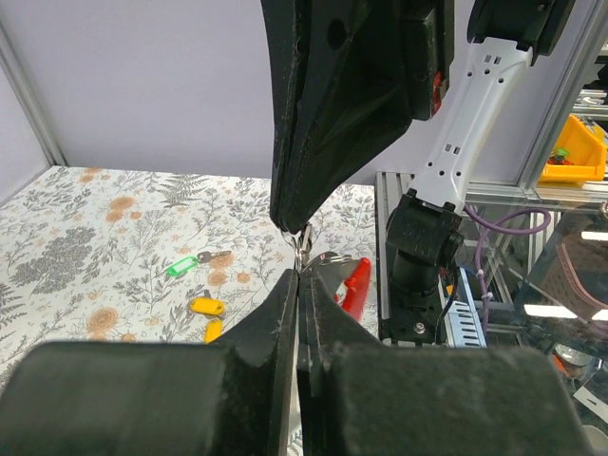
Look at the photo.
depth excess of pixel [122, 298] over pixel [312, 47] (centimeters)	38.8
pixel [378, 158] vs pixel [325, 87] nearer camera	pixel [325, 87]
pixel [45, 81] depth from viewpoint (centimeters)	74.1
depth offset pixel [99, 52] relative to pixel [318, 108] (centimeters)	55.5
